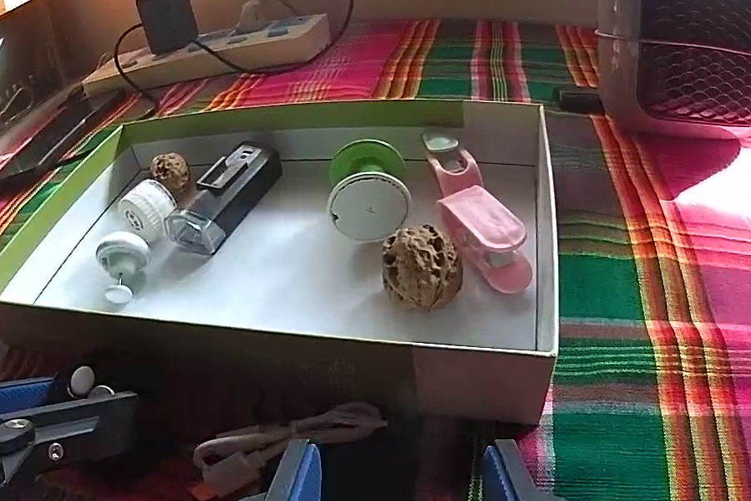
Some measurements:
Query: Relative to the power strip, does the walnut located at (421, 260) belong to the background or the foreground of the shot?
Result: the foreground
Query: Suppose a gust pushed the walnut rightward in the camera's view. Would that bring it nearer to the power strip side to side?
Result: no
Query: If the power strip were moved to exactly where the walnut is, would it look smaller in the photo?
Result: no
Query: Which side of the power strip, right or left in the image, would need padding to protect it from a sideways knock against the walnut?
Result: right
